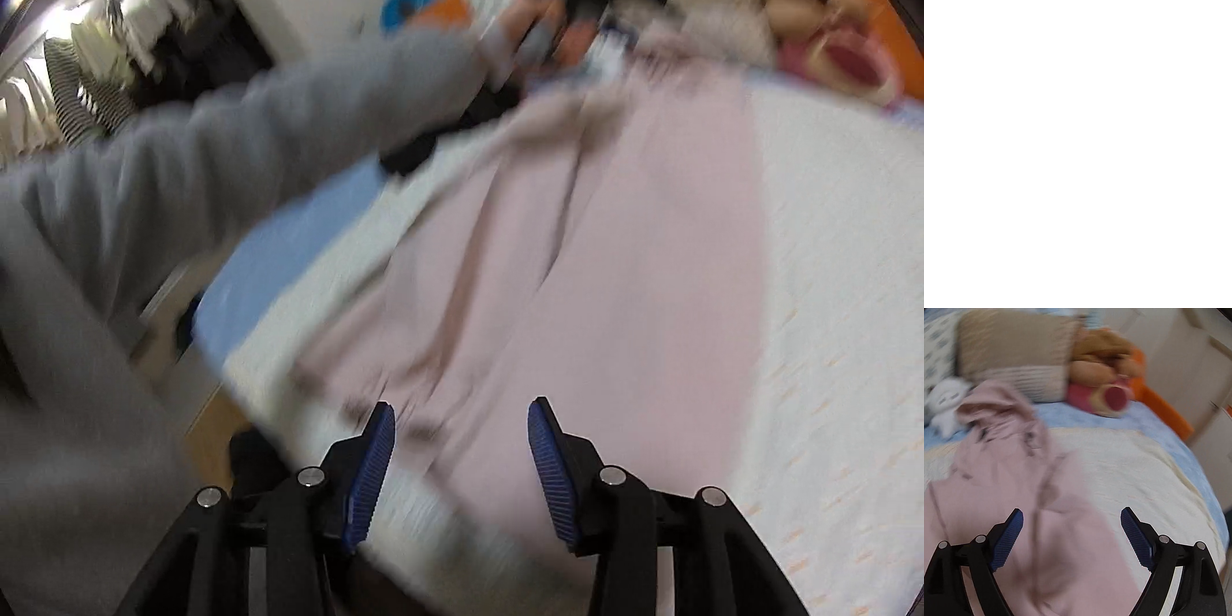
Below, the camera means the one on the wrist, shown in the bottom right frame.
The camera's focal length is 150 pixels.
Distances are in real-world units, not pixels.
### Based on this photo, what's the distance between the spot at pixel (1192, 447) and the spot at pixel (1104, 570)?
195.5 centimeters

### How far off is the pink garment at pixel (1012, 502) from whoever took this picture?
21.5 centimeters

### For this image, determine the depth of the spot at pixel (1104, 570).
19.5 centimeters

